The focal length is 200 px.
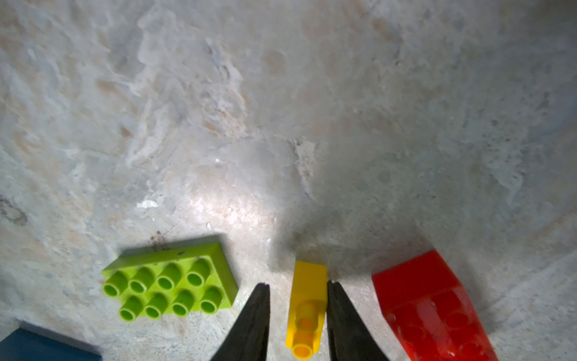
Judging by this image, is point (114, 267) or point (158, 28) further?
point (114, 267)

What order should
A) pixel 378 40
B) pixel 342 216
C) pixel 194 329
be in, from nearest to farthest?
pixel 378 40 < pixel 342 216 < pixel 194 329

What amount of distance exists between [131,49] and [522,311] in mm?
200

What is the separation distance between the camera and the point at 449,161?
7.8 centimetres

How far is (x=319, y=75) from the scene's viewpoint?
0.073 meters

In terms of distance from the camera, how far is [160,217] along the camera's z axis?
0.328ft

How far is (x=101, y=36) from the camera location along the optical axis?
0.247ft

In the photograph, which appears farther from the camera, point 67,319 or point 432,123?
point 67,319

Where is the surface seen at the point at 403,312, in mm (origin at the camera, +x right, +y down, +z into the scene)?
(44, 49, 79)

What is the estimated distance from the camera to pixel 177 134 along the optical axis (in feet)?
0.279

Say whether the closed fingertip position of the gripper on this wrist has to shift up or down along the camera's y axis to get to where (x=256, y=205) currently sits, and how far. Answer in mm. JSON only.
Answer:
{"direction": "up", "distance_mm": 39}

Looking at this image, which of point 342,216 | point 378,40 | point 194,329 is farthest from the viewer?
point 194,329

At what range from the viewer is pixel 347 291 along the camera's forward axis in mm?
103

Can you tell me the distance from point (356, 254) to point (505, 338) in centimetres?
8.9

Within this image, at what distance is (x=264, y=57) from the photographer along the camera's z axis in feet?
0.238

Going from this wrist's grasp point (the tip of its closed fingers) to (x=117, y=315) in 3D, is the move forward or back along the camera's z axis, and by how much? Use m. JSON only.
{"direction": "forward", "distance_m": 0.034}

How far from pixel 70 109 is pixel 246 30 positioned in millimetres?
82

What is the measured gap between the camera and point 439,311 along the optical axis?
76 mm

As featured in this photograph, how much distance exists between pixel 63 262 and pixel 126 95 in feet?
0.347

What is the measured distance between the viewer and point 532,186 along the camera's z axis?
78mm

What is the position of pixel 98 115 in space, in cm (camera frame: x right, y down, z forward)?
(-8.2, -2.5, 8.5)

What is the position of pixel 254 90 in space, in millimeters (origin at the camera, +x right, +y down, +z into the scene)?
(-14, -31, 76)

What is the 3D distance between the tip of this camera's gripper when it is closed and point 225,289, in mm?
33

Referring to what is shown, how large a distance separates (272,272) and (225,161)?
2.27 inches

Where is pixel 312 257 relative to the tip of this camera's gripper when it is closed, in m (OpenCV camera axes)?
(0.009, -0.015, 0.003)

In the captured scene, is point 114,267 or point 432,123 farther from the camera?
point 114,267
